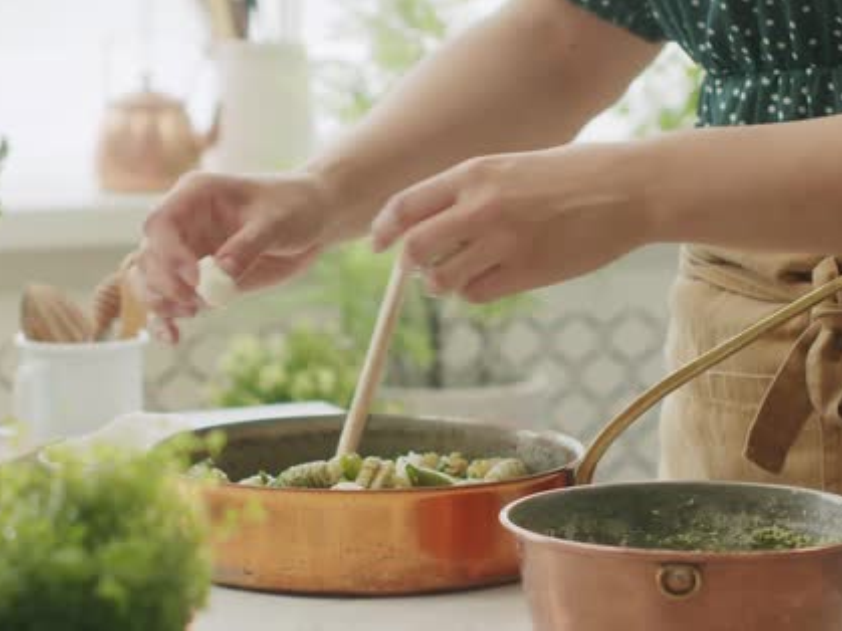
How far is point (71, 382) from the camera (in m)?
1.771
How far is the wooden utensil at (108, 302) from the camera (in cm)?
180.6
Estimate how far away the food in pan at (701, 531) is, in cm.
116.2
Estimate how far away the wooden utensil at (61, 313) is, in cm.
180.5
